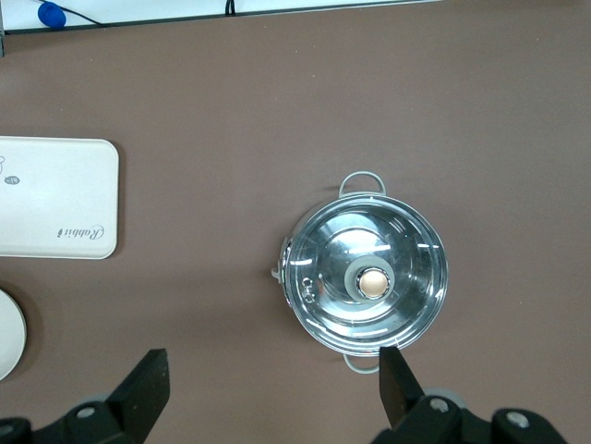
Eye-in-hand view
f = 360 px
* **the pot at (367,282) z-depth:** 48.7 centimetres.
* **the spot at (142,240) distance from viewpoint:** 66.5 centimetres.
* **nearest to cam (the spot at (63,314)|the spot at (401,392)):** The spot at (401,392).
* **distance from the pot at (367,282) to the spot at (442,154):** 32.1 centimetres.
* **the spot at (121,356) z-depth:** 67.1 centimetres.
* **measured depth of the spot at (239,272):** 66.7 centimetres.
